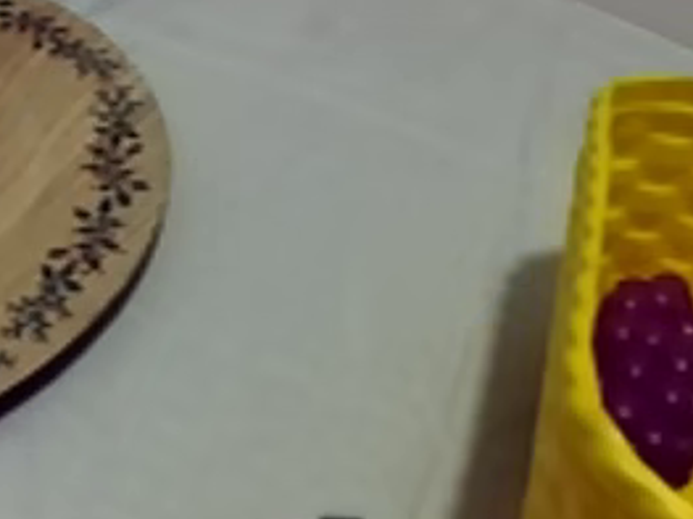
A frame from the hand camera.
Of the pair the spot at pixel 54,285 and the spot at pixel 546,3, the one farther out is the spot at pixel 546,3.
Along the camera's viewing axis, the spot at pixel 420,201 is 0.431 meters out.
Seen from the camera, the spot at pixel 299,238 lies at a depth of 0.398 meters.
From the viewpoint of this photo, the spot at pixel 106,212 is 0.369 meters away.
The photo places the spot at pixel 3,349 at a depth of 0.311 meters.
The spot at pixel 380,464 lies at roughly 0.329 meters from the camera.
